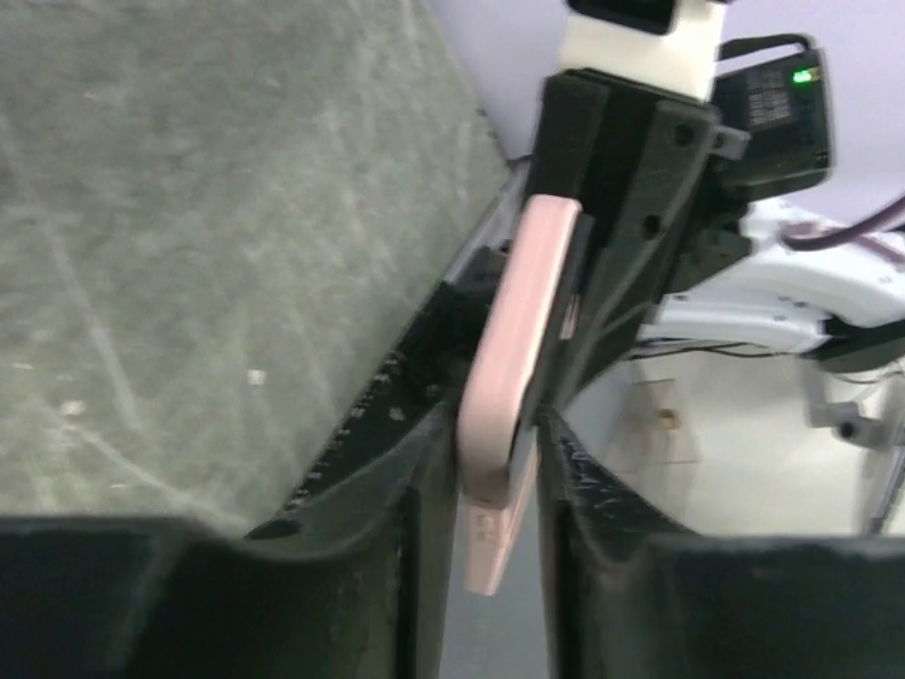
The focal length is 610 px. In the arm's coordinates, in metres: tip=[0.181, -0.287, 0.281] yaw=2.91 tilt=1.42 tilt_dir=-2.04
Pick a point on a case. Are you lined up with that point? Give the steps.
Case: at (519, 326)
Going straight down, the gripper lands at: (24, 496)
Gap right in the picture ~ -0.016 m (as if seen from straight overhead; perspective puts the point's pixel right of the landing spot)
Gap up in the picture ~ 0.014 m
Picture right, in the arm's axes = (cos(yaw), sin(yaw)) = (cos(2.91), sin(2.91)) = (-0.973, 0.230)
Picture up, in the arm's axes = (-sin(yaw), cos(yaw)) = (-0.230, -0.973)
Move = gap right * picture right + gap up * picture up = -0.016 * (-0.973, 0.230) + 0.014 * (-0.230, -0.973) = (0.012, -0.017) m
New position = tip + move = (0.181, -0.287) + (0.012, -0.017) = (0.193, -0.304) m
Distance to move = sqrt(0.012**2 + (-0.017)**2) = 0.021 m
Lined up (within 0.02 m)? 0.021 >= 0.02, so no
